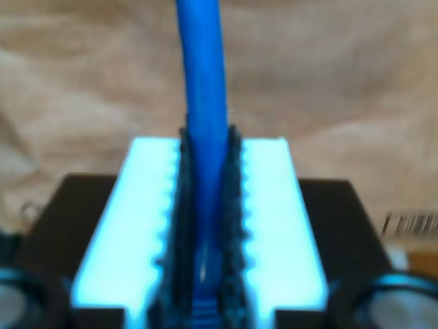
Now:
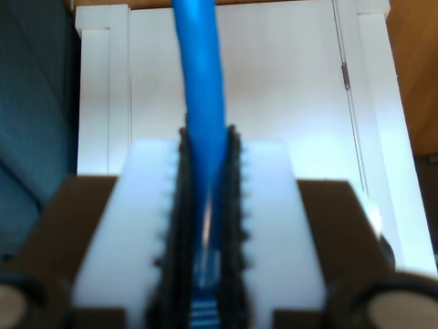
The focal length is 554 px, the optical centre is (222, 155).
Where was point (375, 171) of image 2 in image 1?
out of view
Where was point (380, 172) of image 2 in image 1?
out of view
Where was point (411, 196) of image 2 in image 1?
out of view
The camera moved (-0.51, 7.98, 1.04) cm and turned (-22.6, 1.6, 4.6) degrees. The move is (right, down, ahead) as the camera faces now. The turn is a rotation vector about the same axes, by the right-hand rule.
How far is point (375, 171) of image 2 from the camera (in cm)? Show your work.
Same point in image 1: out of view, so can't triangulate
Depth by eye ~ 153.6 cm
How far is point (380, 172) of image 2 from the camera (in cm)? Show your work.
Same point in image 1: out of view, so can't triangulate
Depth by eye ~ 153.6 cm
